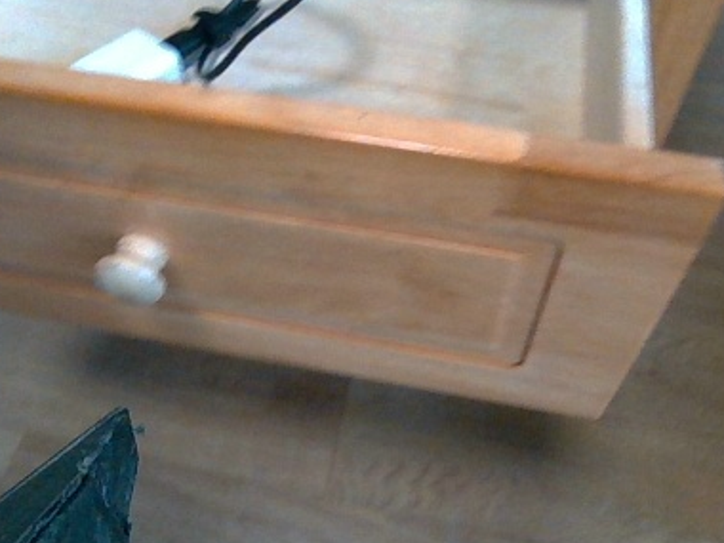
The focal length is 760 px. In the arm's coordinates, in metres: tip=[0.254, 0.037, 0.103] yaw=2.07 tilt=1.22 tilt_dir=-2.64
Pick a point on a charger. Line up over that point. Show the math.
Charger: at (130, 58)
Where the gripper would land: below the picture
Offset right in the picture: about -0.131 m
Offset up in the picture: about 0.268 m
Picture right, in the arm's axes = (cos(yaw), sin(yaw)) = (cos(2.07), sin(2.07)) = (-0.479, 0.878)
Picture up, in the arm's axes = (-sin(yaw), cos(yaw)) = (-0.878, -0.479)
Move = offset right * picture right + offset up * picture up = -0.131 * (-0.479, 0.878) + 0.268 * (-0.878, -0.479) = (-0.173, -0.243) m
Target = tip + move = (0.254, 0.037) + (-0.173, -0.243) = (0.081, -0.206) m
Length of the move = sqrt((-0.173)^2 + (-0.243)^2) = 0.298 m
Lined up already (within 0.02 m)? 0.298 >= 0.02, so no
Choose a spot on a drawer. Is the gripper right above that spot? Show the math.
Drawer: at (330, 248)
Where the gripper would land: below the picture
Offset right in the picture: about -0.023 m
Offset up in the picture: about 0.119 m
Picture right, in the arm's axes = (cos(yaw), sin(yaw)) = (cos(2.07), sin(2.07)) = (-0.479, 0.878)
Picture up, in the arm's axes = (-sin(yaw), cos(yaw)) = (-0.878, -0.479)
Move = offset right * picture right + offset up * picture up = -0.023 * (-0.479, 0.878) + 0.119 * (-0.878, -0.479) = (-0.093, -0.077) m
Target = tip + move = (0.254, 0.037) + (-0.093, -0.077) = (0.161, -0.040) m
Length of the move = sqrt((-0.093)^2 + (-0.077)^2) = 0.121 m
Lined up (within 0.02 m)? 0.121 >= 0.02, so no
